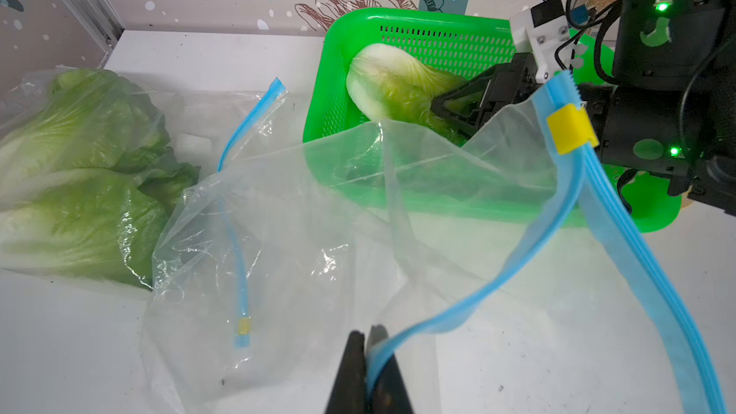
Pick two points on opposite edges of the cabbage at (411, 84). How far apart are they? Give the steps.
Physical span ≈ 7.6 cm
Edge pixels: (401, 121), (418, 60)
Span in the image = √((418 - 401)² + (121 - 60)²) = 63 px
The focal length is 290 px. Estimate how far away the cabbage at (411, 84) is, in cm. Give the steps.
Depth = focal length · physical span / span in the image = 290 · 7.6 / 63 = 35.0 cm
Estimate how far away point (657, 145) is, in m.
0.19
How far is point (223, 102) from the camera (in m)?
0.43
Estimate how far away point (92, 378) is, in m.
0.27
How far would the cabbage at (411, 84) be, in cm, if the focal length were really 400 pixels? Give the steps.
Depth = focal length · physical span / span in the image = 400 · 7.6 / 63 = 48.3 cm
